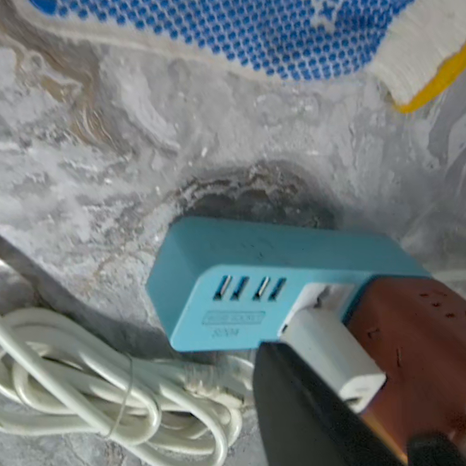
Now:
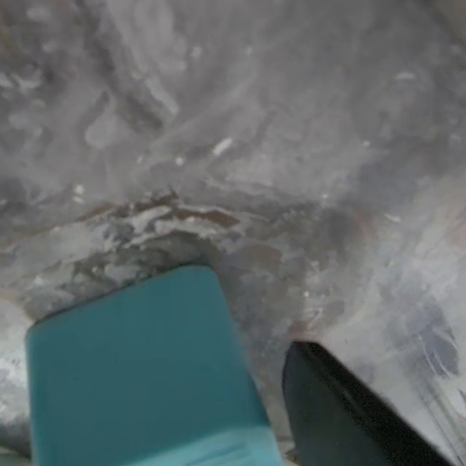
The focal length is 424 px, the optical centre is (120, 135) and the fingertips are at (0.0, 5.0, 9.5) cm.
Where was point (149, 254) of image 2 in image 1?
[198, 209]
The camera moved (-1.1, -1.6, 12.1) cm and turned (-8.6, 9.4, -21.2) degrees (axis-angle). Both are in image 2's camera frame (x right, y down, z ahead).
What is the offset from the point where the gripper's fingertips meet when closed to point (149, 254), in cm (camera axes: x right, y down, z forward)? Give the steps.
Same point in image 1: (198, 209)
Lens distortion: small
Without the rotation = (198, 209) rotated by (8.6, -9.4, 21.2) degrees = (109, 155)
Shift in y = 155 - 254 = -99 px
Pixels from centre = 155 - 135 = 20 px
Depth = (focal length × move down - pixels from centre × move ahead) / shift = (424 × (-1.6) - 20 × 12.1) / (-99) = (-678.4 - 242) / (-99) = -920.4 / (-99) = 9.3 cm
Right of the camera ≈ 0.6 cm
Down from the camera ≈ 2.4 cm
From the fingertips = (right, down, depth) - fingertips = (0.6, 2.4, 9.3) - (0.0, 5.0, 9.5) = (0.6, -2.6, -0.2) cm
Would closing now pinch that exact spot? no
